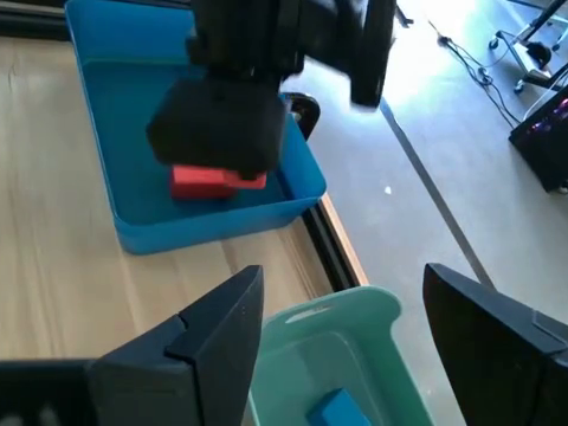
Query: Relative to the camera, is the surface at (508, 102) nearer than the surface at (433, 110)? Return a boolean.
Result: False
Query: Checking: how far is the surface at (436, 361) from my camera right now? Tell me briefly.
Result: Somewhere near 139 centimeters.
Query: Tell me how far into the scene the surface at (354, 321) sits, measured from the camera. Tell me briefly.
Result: About 34 centimeters from the camera.
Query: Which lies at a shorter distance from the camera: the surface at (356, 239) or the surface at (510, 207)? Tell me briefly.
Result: The surface at (356, 239) is closer.
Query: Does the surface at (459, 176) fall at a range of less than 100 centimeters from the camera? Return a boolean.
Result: False
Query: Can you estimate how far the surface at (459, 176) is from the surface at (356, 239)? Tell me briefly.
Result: I get 89 centimeters.
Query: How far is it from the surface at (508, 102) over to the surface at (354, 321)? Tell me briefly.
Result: 309 centimeters
